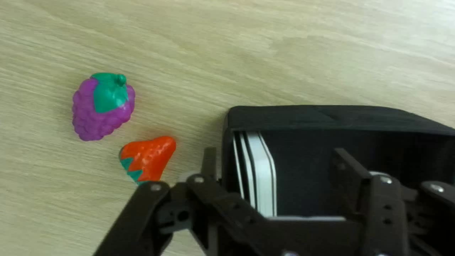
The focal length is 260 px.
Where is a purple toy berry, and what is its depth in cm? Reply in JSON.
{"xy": [103, 98], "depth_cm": 20.2}
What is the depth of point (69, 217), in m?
0.292
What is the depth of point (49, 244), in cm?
30.5
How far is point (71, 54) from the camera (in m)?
0.236
